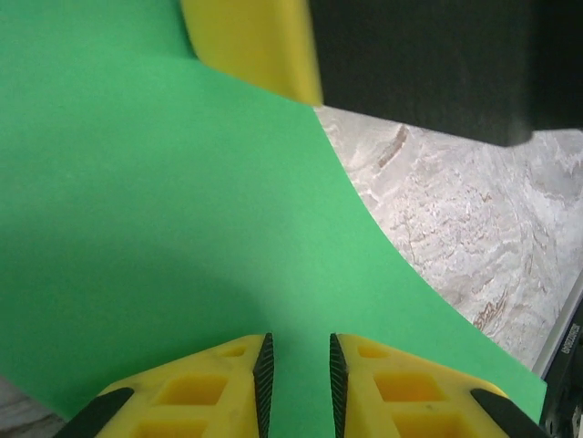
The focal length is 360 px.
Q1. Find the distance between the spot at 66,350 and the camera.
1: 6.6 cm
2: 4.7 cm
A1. 1

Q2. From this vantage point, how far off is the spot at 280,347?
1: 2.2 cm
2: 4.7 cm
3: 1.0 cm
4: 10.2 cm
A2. 4

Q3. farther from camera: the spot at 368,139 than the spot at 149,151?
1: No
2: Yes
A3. 2

